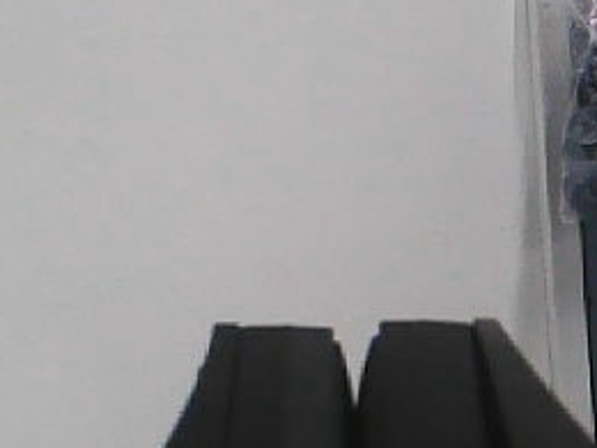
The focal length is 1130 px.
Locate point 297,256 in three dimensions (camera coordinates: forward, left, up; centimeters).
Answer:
(76.9, 0.0, -2.2)

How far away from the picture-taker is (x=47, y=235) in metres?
0.745

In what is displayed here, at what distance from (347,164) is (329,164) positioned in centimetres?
1.2

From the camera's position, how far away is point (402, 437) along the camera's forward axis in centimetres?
9.7

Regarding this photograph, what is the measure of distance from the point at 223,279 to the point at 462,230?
6.53 inches

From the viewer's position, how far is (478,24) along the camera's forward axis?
75.0 cm

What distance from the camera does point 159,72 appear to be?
0.730 m

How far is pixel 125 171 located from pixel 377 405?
65.4 centimetres

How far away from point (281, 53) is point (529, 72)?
16.9cm

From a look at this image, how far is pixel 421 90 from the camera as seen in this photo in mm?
755

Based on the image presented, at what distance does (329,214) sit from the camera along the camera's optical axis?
76.6 centimetres

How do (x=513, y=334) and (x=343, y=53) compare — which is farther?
(x=513, y=334)

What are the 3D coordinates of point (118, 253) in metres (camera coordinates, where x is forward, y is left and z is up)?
(0.753, 0.116, -0.019)

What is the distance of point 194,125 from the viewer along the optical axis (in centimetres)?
74.0

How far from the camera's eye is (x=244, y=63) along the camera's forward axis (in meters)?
0.735

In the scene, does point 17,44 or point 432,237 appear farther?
point 432,237

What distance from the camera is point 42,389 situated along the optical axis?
2.515ft

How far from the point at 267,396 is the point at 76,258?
666 mm

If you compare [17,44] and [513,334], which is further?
[513,334]

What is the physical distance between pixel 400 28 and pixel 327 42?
0.050m

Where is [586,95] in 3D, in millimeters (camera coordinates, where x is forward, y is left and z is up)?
(693, -179, 79)
